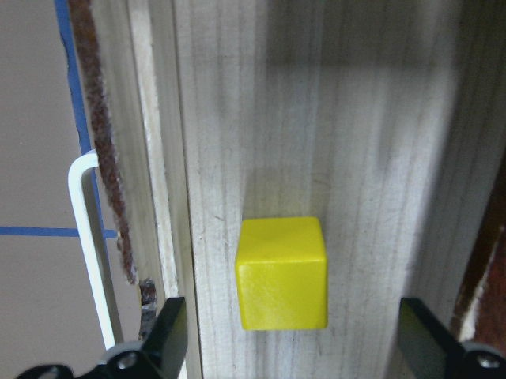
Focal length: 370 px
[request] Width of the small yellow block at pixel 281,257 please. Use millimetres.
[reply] roughly 47 mm
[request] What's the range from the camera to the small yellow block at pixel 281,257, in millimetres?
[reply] About 190 mm from the camera.
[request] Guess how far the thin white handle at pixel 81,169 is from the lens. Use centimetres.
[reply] Close to 18.9 cm.
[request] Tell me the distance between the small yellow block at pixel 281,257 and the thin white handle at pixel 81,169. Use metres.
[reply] They're about 0.112 m apart.
